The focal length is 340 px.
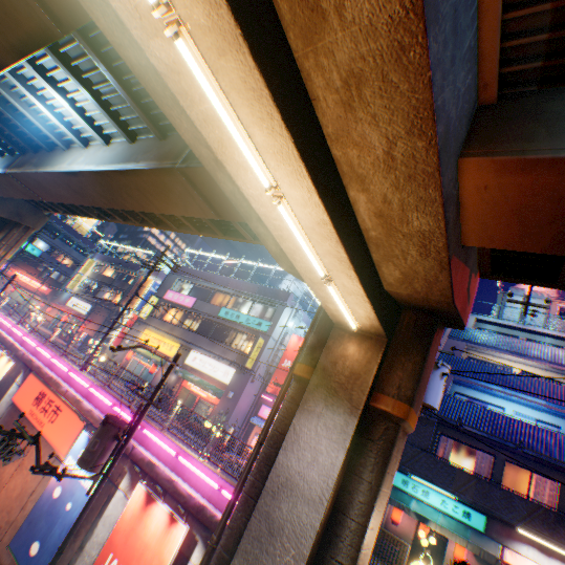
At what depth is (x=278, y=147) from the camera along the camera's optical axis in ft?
14.1

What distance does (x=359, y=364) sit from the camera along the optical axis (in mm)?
8511

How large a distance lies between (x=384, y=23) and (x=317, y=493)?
8231 mm

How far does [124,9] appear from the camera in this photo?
353 centimetres

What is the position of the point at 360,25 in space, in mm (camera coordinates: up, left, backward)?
(2508, -757, -3220)

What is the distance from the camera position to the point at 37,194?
17989 mm

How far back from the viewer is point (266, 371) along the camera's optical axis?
27269 mm

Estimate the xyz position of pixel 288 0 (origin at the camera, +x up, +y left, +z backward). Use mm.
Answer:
(2834, -64, -3310)

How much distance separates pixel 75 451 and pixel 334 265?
1385 centimetres

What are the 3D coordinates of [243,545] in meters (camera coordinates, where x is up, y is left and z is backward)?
(-5.76, 0.85, -7.47)

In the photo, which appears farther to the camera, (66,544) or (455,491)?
(455,491)

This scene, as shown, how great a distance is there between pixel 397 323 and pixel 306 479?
4404 millimetres

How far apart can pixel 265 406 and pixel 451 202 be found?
2417cm

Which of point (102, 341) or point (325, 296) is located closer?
point (325, 296)

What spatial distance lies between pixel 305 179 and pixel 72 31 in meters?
5.67

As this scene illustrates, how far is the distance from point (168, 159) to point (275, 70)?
6700 mm

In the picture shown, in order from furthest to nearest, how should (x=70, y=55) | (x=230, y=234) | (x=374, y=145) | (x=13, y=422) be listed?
1. (x=13, y=422)
2. (x=230, y=234)
3. (x=70, y=55)
4. (x=374, y=145)

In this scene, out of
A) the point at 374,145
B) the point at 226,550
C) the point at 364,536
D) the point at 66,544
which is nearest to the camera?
the point at 374,145

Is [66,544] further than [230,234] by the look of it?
No

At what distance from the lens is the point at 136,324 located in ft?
114

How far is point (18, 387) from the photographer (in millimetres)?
18934

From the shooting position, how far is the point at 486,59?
4.76m

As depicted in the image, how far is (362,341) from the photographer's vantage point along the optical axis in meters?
8.80
